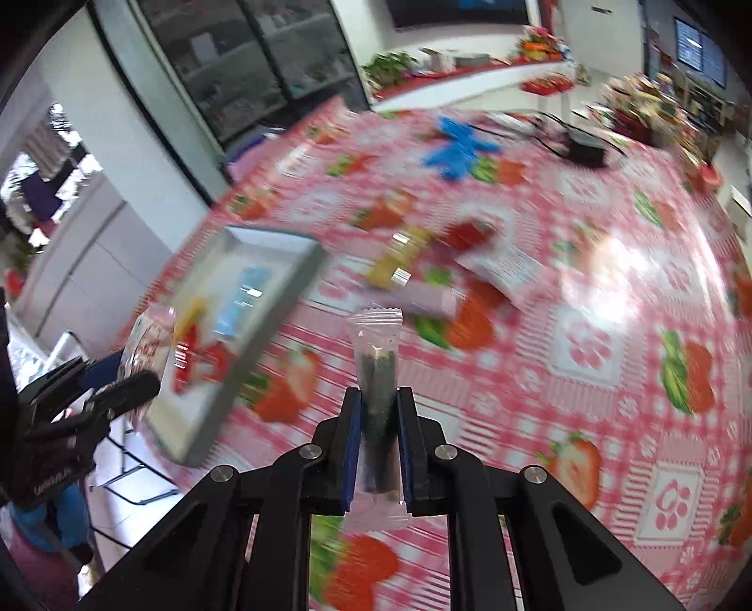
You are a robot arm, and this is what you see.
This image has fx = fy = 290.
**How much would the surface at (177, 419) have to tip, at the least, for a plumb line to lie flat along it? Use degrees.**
89°.

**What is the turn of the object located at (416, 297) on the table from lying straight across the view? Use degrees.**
22°.

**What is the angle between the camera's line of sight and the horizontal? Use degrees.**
53°.

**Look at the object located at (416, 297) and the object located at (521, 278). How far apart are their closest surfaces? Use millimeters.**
26 millimeters.

